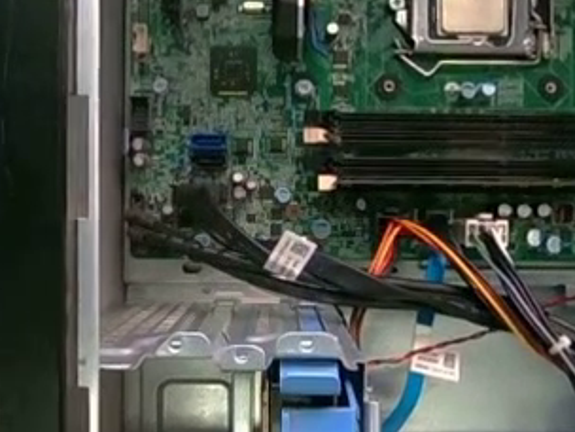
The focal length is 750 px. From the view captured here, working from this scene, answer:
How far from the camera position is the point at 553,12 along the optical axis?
1.135 feet

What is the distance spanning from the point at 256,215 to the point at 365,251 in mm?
53

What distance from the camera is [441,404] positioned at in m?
0.366

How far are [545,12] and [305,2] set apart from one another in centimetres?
13.1

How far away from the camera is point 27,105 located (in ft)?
0.615

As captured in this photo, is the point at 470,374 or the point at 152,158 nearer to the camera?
the point at 152,158

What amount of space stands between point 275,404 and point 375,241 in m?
0.144

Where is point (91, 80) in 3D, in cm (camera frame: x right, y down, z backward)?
(-5.1, -3.5, -19.4)

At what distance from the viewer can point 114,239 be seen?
32.1cm

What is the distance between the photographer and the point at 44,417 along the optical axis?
0.188 m

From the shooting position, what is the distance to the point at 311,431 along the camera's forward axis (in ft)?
0.680

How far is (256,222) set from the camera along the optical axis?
0.343 meters

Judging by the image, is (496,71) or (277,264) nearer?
(277,264)

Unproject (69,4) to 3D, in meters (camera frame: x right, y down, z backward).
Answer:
(-0.056, -0.054, -0.191)

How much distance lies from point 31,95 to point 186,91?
0.159m

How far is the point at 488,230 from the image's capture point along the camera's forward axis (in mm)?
324

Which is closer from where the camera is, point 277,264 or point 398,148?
point 277,264

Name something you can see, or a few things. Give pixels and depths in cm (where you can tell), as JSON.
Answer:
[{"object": "cables", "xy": [500, 298]}, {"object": "motherboard", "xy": [237, 14], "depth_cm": 34.5}]
